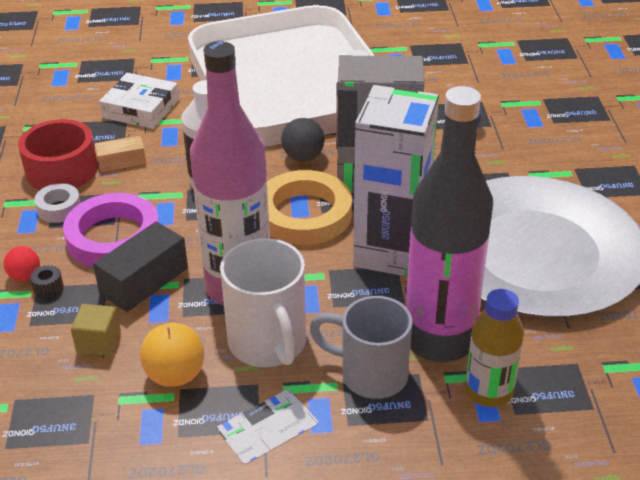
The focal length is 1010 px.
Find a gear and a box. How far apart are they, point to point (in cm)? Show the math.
Gear: pixel (47, 281), depth ≈ 111.9 cm
Box: pixel (141, 266), depth ≈ 109.7 cm
Offset in the image plane ≈ 10.9 cm
Depth offset = 111.9 − 109.7 = 2.2 cm
Straight-line distance = √(offset in the image plane² + depth offset²) = √(10.9² + 2.2²) = 11.1 cm
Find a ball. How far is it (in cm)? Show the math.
Location: (302, 139)
Opposite edges: (281, 139), (324, 139)
Size in pixels = 324 − 281 = 43 px
Actual size ≈ 5.5 cm
Distance from the camera = focal length × actual size ÷ size in pixels = 1010 × 5.5 ÷ 43 = 129.2 cm
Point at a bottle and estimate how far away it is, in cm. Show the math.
Location: (495, 350)
Opposite edges: (470, 343), (520, 352)
Size in pixels = √((520 − 470)² + (352 − 343)²) = 51 px
Actual size ≈ 4.7 cm
Distance from the camera = focal length × actual size ÷ size in pixels = 1010 × 4.7 ÷ 51 = 93.1 cm
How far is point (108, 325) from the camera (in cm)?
104.5
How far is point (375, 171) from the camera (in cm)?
106.7
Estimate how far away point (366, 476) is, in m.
0.94
